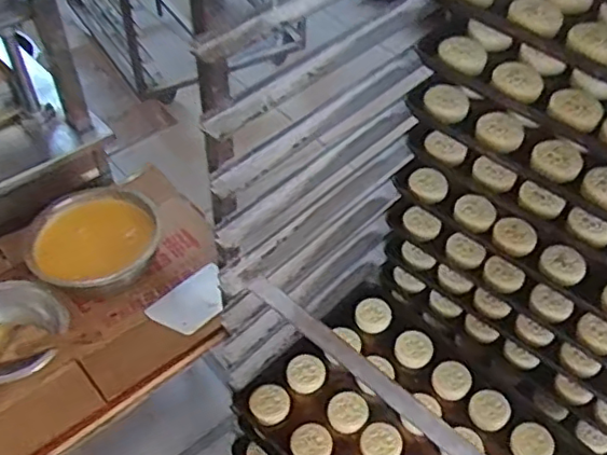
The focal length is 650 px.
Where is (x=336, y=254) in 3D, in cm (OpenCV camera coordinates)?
(6.0, 4.9, 115.9)

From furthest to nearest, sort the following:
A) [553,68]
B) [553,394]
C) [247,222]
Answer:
[553,394] > [553,68] > [247,222]

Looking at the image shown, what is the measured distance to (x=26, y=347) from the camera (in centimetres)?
102.3

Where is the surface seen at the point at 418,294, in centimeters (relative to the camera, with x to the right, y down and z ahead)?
(25.1, 14.6, 140.6)

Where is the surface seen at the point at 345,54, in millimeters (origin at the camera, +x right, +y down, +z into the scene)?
(53, -219, 819)

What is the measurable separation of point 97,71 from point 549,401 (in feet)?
6.19

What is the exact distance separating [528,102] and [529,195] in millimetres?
175

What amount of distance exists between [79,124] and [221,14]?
2.178ft

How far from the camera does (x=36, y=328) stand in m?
1.05

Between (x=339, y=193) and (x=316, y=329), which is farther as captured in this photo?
(x=339, y=193)

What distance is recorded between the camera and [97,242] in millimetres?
1149

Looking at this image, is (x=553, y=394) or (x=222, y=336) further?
(x=553, y=394)

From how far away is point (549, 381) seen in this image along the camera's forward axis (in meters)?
1.29

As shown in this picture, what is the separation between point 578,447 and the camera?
45.05 inches

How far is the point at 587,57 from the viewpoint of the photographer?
82.6 centimetres

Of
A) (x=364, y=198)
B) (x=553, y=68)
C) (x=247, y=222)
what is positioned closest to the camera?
(x=247, y=222)

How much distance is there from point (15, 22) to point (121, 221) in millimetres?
380

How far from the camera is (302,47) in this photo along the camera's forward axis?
76.1cm

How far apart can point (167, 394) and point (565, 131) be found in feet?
3.25

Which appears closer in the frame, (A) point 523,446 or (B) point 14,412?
(B) point 14,412

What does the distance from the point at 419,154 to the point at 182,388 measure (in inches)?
29.05

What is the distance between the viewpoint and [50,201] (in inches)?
48.28

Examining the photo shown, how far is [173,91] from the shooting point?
7.622 ft
